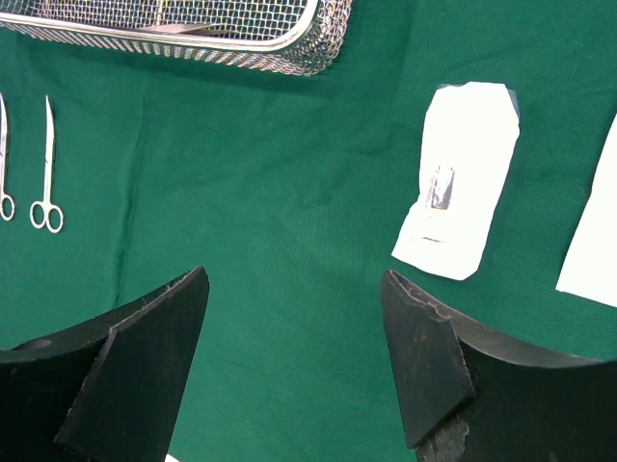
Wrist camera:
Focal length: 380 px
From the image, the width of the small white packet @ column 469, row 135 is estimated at 1.9 inches.
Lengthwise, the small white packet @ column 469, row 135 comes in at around 4.6 inches.
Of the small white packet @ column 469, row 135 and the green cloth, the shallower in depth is the small white packet.
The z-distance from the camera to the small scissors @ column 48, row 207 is 15.4 inches.
